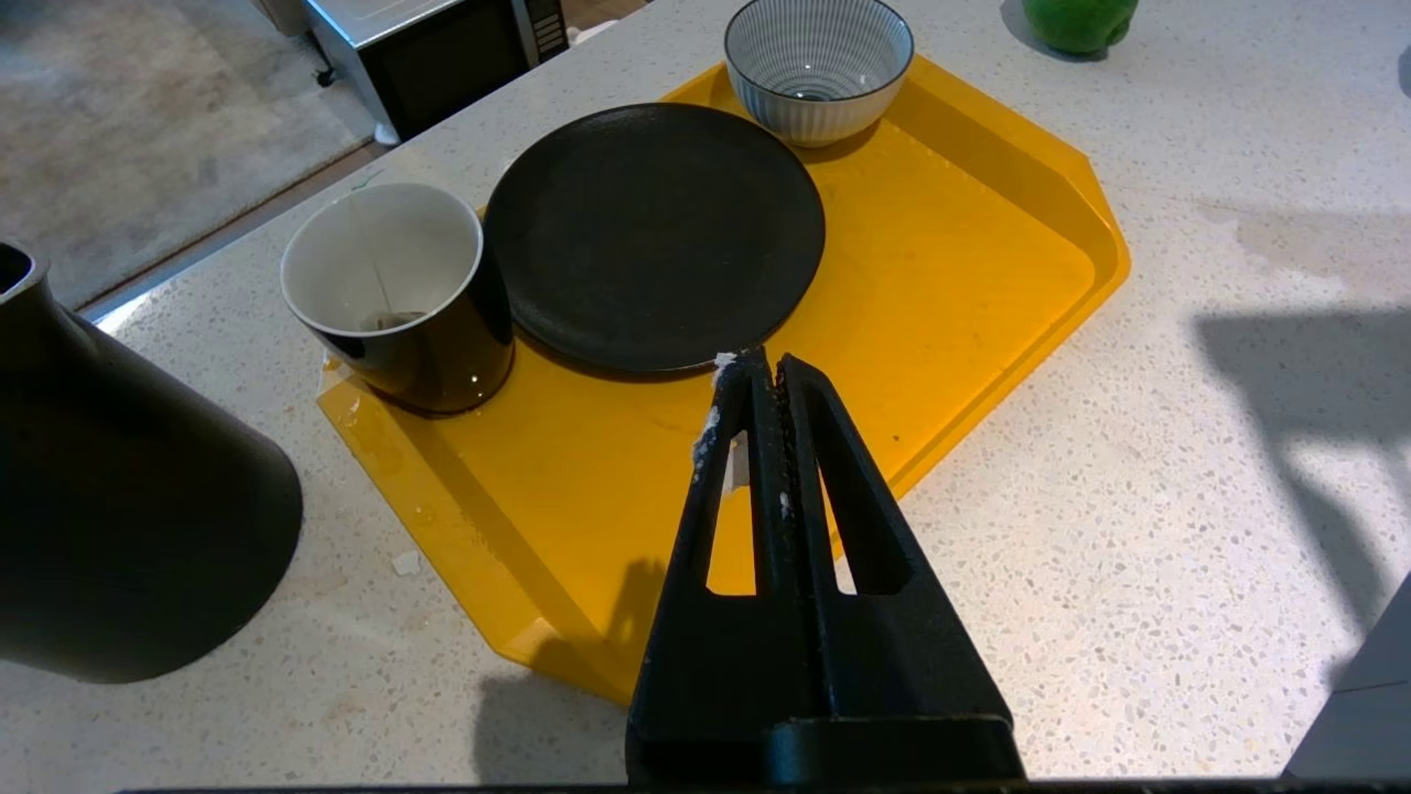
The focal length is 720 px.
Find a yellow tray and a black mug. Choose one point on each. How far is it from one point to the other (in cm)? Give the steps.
Yellow tray: at (531, 486), depth ≈ 37.0 cm
Black mug: at (389, 271), depth ≈ 36.9 cm
Gap across the image ≈ 13.4 cm
Depth gap = 37.0 - 36.9 = 0.1 cm
Straight-line distance = sqrt(gap across the image^2 + depth gap^2) = sqrt(13.4^2 + 0.1^2) = 13.4 cm
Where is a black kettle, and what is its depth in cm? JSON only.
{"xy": [149, 489], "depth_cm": 27.8}
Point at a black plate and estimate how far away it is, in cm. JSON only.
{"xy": [654, 213], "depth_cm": 44.2}
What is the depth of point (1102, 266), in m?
0.425
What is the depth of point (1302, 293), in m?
0.417
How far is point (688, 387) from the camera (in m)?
0.394
